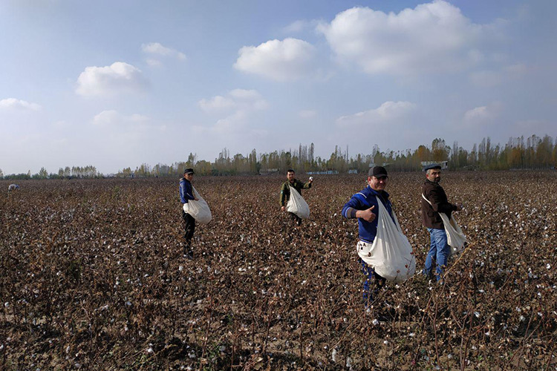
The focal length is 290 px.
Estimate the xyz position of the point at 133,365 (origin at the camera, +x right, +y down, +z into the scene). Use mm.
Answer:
(-1401, 1738, 2842)

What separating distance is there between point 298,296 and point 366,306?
1222mm

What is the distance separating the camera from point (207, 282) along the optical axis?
453 cm

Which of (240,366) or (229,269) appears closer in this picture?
(240,366)

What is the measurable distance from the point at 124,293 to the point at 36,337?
1073mm

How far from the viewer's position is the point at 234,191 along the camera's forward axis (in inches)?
685

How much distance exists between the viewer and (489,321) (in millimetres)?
3221

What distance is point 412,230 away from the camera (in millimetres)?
7051

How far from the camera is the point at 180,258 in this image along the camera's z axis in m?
5.10

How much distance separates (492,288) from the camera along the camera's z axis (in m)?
3.71

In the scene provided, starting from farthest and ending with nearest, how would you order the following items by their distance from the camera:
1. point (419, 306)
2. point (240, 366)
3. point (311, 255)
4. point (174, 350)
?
point (311, 255) > point (419, 306) > point (174, 350) > point (240, 366)

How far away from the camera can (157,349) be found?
3047 millimetres

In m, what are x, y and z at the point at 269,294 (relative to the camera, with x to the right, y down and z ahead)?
(-0.12, 1.36, 3.66)

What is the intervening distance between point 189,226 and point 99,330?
10.6 ft

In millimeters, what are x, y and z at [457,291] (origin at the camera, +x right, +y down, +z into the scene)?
(2189, 1301, 3594)

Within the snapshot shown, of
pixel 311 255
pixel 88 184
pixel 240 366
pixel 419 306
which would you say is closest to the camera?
pixel 240 366

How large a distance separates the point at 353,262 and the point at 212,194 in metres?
13.0

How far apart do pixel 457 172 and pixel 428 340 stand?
46.4m

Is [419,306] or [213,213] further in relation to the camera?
[213,213]

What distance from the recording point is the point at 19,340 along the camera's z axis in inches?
125

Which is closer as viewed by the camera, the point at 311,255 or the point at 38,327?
the point at 38,327

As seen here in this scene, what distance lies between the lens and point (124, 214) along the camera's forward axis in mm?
10219

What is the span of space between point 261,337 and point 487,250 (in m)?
4.39
